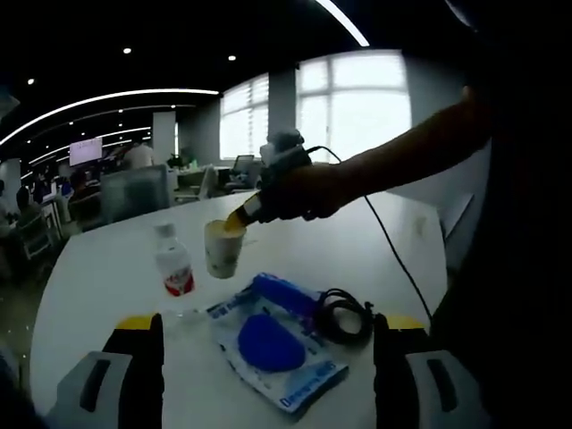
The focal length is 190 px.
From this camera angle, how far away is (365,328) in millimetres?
256

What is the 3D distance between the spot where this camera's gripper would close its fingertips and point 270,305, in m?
0.223

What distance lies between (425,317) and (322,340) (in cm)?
20.9

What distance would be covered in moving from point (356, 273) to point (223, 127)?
185.05 inches

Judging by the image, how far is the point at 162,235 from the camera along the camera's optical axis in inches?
9.36

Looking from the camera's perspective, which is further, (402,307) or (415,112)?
(415,112)

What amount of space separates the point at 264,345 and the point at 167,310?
0.662ft

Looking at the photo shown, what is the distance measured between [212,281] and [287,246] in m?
0.225

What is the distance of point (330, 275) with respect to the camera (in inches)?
15.63

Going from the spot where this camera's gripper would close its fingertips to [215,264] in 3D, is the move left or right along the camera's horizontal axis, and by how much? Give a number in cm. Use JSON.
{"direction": "left", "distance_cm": 10.1}

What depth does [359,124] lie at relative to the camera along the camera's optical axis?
1.964 m

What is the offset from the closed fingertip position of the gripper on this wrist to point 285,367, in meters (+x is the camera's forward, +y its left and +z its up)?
(0.083, -0.010, -0.145)

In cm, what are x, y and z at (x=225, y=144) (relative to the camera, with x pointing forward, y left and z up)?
(416.7, 131.6, 194.2)

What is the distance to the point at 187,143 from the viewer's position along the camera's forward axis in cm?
492.4

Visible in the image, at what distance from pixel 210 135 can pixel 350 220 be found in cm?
504.7

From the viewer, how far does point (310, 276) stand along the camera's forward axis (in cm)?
39.9

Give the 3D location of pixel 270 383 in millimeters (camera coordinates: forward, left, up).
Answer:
(184, 13, -208)

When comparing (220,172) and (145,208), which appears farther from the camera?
(220,172)

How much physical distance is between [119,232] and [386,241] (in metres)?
1.038

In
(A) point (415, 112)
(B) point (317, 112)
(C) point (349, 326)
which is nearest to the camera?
(C) point (349, 326)

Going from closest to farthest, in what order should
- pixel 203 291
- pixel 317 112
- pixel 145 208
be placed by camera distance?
pixel 203 291 → pixel 145 208 → pixel 317 112

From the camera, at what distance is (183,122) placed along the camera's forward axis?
185.14 inches

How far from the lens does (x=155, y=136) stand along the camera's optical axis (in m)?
3.975

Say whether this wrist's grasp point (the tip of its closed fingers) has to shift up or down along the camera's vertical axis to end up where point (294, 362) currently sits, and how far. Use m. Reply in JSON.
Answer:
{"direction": "down", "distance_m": 0.141}

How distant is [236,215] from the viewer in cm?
29.5

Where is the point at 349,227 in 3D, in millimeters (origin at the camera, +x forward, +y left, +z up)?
(615, -236, -8)

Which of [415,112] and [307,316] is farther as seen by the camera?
[415,112]
